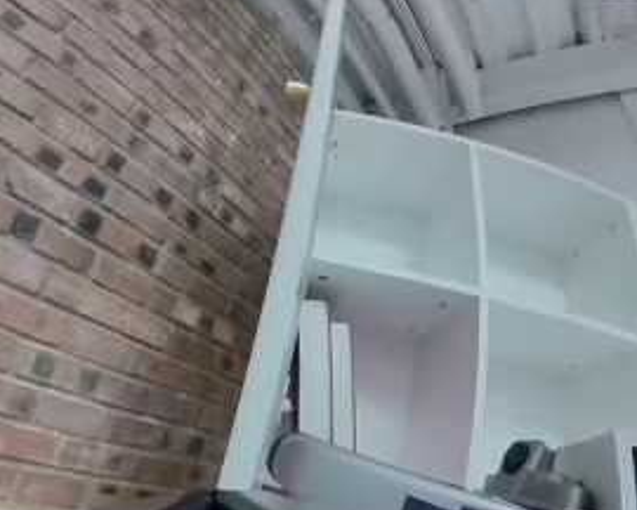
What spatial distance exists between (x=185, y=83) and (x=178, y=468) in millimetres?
793

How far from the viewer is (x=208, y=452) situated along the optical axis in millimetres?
614

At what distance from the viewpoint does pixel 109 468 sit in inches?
17.04

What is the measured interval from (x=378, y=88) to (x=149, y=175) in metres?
1.007

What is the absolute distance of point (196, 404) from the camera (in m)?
0.611

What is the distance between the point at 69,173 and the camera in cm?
46.2

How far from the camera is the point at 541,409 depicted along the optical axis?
0.715m

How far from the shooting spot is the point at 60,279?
0.426m

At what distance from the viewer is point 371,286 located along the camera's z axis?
57.9 cm

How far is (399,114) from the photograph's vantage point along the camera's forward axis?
4.684 feet

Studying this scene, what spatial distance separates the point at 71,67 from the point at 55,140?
14.8 cm

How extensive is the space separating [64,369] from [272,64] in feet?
3.271

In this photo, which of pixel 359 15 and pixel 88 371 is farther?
pixel 359 15

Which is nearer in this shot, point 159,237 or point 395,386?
point 159,237

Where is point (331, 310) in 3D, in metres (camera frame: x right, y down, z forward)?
(0.026, 0.104, 0.678)

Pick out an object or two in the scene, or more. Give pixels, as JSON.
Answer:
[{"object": "door", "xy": [296, 303]}]

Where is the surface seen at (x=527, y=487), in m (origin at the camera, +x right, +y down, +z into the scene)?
(0.101, 0.099, 0.138)
